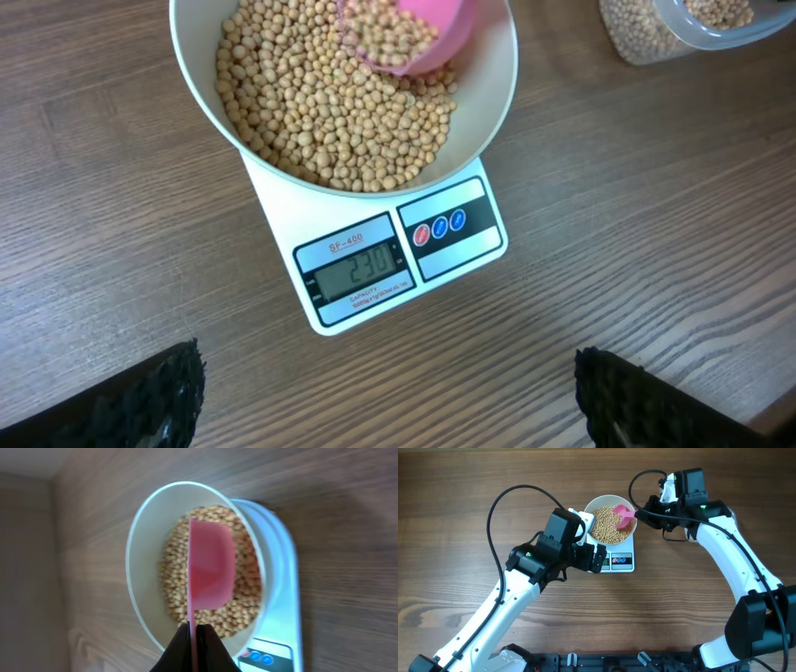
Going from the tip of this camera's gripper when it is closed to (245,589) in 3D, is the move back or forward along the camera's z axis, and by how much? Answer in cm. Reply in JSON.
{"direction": "forward", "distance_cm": 9.4}

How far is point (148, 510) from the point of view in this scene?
0.695ft

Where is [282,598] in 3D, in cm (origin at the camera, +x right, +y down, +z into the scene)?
(8.6, 3.9, 20.2)

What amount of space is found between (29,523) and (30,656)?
470 millimetres

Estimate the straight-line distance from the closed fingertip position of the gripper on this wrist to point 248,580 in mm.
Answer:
104

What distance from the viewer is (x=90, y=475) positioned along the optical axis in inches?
20.23

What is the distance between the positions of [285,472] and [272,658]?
20.1cm

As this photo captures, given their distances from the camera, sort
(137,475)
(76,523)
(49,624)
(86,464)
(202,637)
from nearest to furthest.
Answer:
(202,637) → (137,475) → (86,464) → (76,523) → (49,624)

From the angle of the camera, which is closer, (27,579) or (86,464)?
(86,464)

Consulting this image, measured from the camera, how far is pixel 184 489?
182 millimetres

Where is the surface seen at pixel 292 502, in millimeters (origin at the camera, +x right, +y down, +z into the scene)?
(99, -59, 208)

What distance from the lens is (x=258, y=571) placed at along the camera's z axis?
17.9 cm

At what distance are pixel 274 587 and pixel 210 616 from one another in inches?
2.93

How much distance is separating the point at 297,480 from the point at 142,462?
0.277 m

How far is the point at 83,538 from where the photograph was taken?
0.581m

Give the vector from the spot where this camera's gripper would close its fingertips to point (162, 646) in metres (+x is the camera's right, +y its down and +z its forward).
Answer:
(-0.036, 0.055, 0.113)

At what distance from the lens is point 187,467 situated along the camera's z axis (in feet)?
0.975

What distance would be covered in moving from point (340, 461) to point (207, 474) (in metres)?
0.151

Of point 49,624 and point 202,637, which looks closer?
point 202,637

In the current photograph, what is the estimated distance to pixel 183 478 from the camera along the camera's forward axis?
1.000 ft

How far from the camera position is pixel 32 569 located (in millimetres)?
709

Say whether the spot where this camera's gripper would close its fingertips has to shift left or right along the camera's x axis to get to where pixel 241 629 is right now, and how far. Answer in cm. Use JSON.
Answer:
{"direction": "right", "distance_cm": 4.4}

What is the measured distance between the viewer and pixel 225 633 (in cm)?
20.1

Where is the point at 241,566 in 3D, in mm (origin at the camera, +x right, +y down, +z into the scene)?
(42, 6, 190)

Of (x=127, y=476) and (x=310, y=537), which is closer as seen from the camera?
(x=310, y=537)

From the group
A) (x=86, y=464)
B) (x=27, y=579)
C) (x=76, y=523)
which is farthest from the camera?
(x=27, y=579)

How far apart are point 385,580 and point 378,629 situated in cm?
4.3
